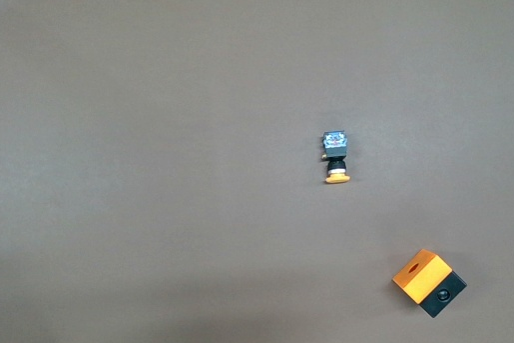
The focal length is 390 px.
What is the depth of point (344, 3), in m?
0.613
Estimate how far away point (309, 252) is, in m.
0.644
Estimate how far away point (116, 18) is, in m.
0.625
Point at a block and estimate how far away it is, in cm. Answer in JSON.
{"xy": [429, 281], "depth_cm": 56.6}
